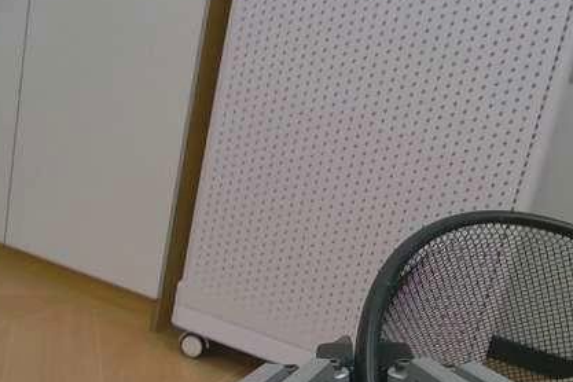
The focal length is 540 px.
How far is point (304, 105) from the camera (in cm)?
89.2
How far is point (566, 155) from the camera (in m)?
1.265
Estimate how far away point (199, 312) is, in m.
1.007
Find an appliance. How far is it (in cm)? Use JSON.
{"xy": [401, 110], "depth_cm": 84.2}
